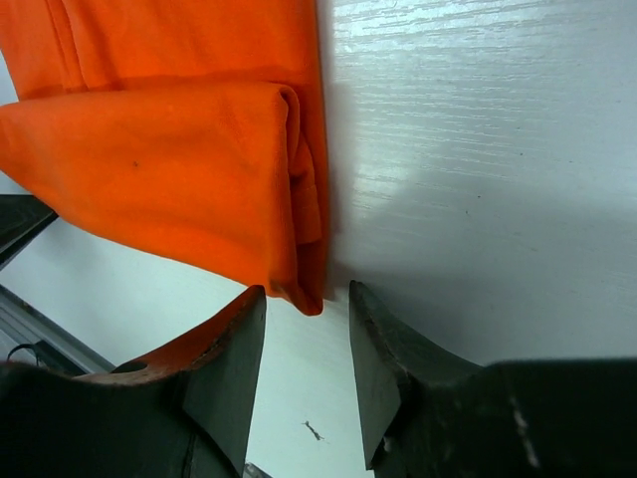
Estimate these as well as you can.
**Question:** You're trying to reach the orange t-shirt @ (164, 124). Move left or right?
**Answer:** Left

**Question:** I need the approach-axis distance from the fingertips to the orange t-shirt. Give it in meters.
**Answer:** About 0.046 m

